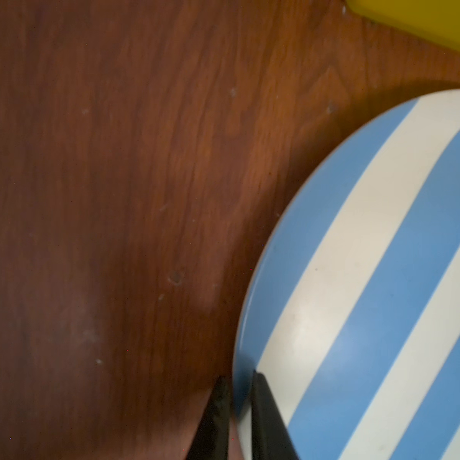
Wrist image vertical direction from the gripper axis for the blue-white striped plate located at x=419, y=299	Up
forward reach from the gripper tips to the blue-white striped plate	3 cm
